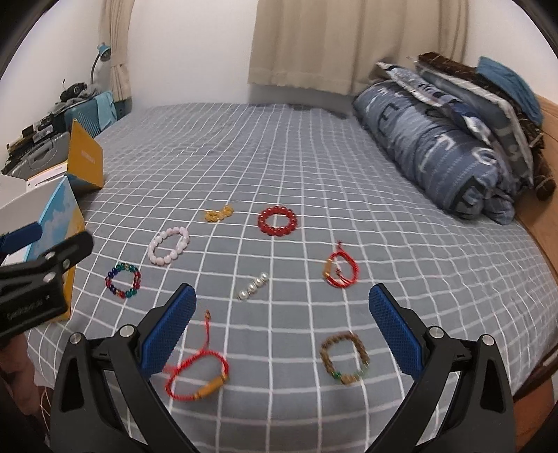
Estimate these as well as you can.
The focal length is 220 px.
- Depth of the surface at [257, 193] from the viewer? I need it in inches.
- 17.9 inches
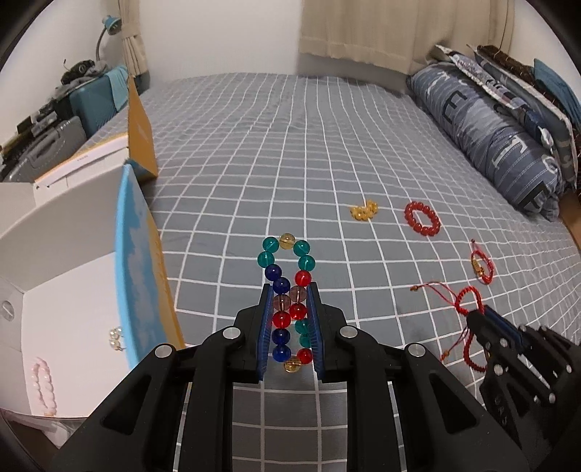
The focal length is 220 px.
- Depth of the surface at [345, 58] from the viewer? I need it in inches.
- 29.1 inches
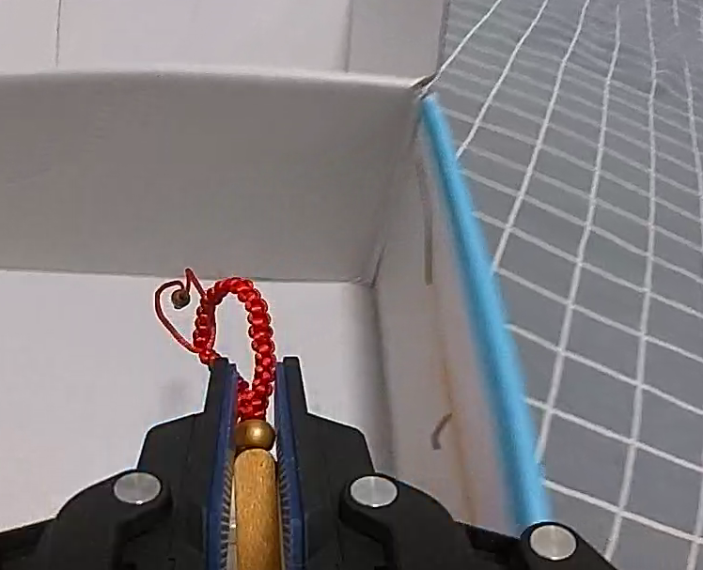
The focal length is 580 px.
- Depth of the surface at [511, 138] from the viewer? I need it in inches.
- 16.6 inches
